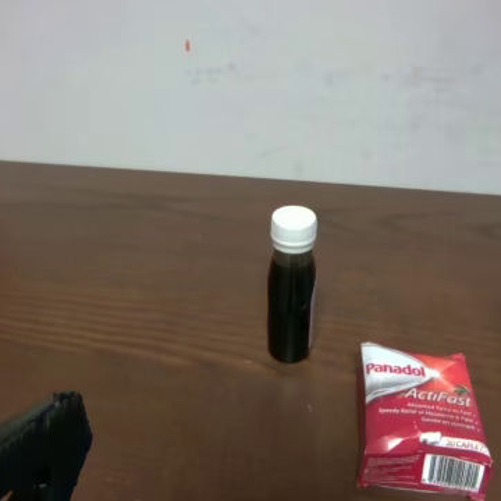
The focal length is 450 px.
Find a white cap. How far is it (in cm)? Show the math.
Pixel: (292, 230)
Endpoints: (294, 206), (294, 252)
Size in pixels = 252 - 206 = 46 px
Actual size ≈ 3.1 cm
Distance = focal length · actual size / size in pixels = 450 · 3.1 / 46 = 30.3 cm
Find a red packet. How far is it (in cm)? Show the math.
Pixel: (425, 451)
Endpoints: (362, 414), (482, 428)
Size in pixels = √((482 - 362)² + (428 - 414)²) = 121 px
Actual size ≈ 6.6 cm
Distance = focal length · actual size / size in pixels = 450 · 6.6 / 121 = 24.5 cm
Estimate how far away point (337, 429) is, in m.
0.287
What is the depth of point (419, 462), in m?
0.243
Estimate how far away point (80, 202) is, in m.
0.553
